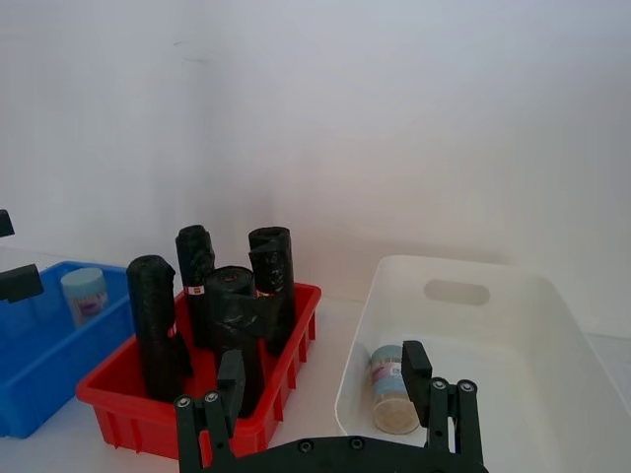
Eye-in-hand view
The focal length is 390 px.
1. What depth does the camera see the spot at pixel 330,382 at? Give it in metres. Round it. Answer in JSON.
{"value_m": 0.45}
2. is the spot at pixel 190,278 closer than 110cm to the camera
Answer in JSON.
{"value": true}
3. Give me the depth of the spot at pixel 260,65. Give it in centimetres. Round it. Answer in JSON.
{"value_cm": 52}
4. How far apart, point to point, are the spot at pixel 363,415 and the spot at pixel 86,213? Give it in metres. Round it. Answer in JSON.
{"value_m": 0.60}
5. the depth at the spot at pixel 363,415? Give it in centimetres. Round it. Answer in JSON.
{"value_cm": 39}
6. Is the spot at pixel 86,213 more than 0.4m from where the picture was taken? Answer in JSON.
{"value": true}
